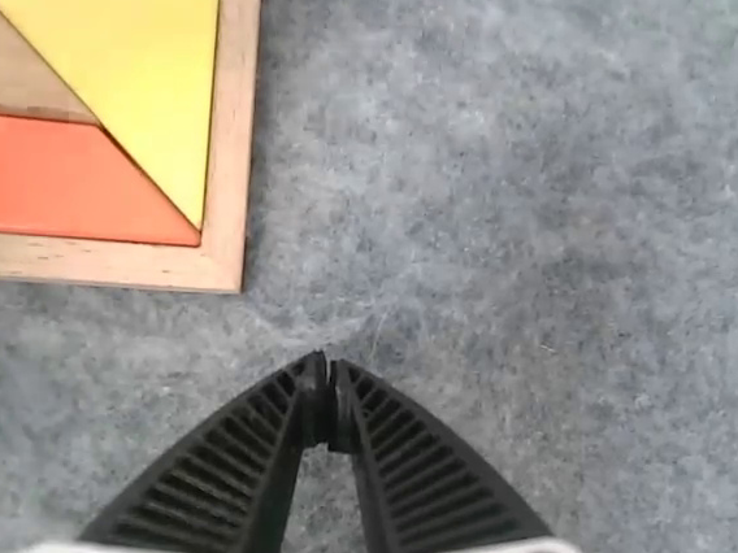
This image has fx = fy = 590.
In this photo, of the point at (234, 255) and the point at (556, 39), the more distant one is the point at (556, 39).
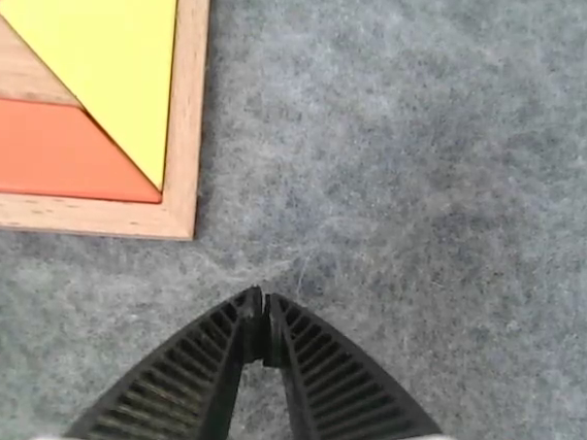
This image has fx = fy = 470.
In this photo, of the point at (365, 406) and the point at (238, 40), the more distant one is the point at (238, 40).
